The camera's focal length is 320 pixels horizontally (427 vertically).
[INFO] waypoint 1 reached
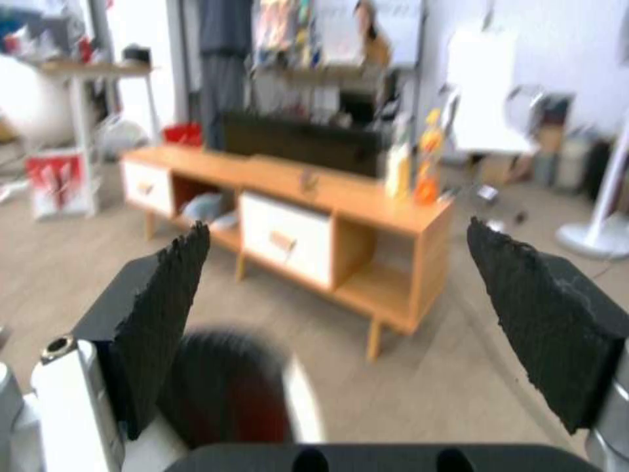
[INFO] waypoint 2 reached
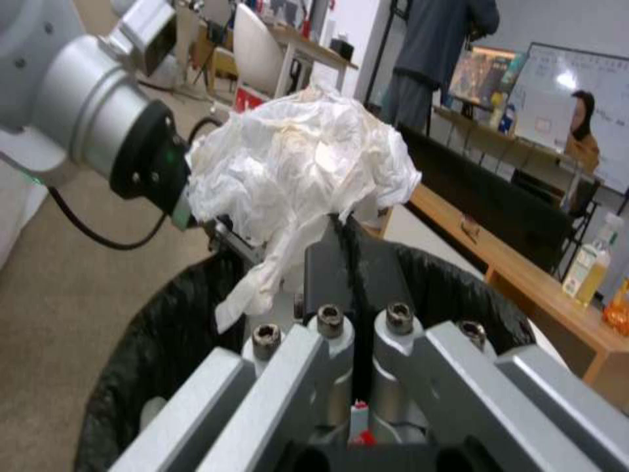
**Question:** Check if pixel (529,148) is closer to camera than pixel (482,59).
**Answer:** yes

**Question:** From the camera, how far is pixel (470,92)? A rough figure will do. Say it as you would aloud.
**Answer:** two hundred sixty-four centimetres

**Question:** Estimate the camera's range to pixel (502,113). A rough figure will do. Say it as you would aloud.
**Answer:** two hundred thirty-eight centimetres

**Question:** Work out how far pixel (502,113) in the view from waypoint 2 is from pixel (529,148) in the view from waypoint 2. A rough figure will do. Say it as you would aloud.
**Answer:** thirty-two centimetres

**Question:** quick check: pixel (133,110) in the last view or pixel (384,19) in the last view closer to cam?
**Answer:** pixel (133,110) in the last view

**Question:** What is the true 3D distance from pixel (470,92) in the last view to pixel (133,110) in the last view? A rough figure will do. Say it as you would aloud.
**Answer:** two hundred eighty-nine centimetres

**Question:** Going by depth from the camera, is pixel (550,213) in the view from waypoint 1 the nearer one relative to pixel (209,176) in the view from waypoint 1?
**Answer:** no

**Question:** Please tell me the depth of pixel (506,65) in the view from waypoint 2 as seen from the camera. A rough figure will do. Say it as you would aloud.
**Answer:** two hundred forty-six centimetres

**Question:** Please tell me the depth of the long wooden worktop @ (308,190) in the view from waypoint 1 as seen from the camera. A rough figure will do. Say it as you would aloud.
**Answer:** one hundred seventeen centimetres

